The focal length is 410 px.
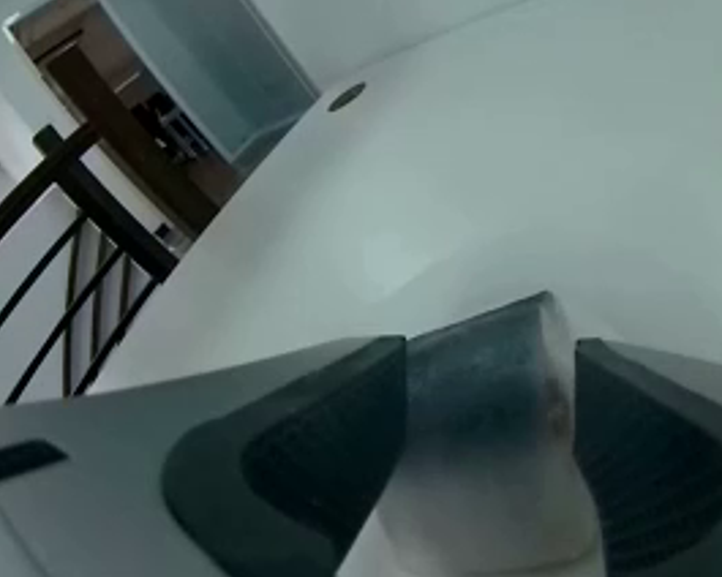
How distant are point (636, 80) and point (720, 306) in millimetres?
164

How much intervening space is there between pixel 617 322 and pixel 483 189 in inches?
4.86

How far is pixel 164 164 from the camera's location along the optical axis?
1.688 metres

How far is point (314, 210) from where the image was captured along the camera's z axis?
1.184ft

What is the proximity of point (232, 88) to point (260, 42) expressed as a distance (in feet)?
3.075

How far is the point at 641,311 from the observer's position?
5.27 inches

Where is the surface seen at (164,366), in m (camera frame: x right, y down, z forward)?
(-0.164, 0.070, 0.366)

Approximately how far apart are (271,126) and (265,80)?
731 millimetres

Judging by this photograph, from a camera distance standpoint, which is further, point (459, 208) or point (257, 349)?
point (257, 349)

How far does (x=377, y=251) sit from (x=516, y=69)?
195 millimetres

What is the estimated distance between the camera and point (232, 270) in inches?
15.46

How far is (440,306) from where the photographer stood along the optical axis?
0.675 feet

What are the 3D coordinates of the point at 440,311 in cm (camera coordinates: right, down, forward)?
(3.7, 1.2, 20.3)

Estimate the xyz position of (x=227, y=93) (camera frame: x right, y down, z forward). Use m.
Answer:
(-1.682, -2.162, 4.605)

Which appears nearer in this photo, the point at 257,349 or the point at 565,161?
the point at 565,161

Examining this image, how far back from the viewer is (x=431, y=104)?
1.140 ft

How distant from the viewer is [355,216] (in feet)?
1.028

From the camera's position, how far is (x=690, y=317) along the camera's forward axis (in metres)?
0.119

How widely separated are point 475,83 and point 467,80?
0.014 m

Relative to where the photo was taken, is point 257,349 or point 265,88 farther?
point 265,88

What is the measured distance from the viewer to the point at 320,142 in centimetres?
46.3

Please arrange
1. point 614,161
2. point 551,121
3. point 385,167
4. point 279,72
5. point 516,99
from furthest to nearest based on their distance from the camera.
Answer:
1. point 279,72
2. point 385,167
3. point 516,99
4. point 551,121
5. point 614,161

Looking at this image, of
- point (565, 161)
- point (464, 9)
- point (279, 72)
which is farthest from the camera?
point (279, 72)
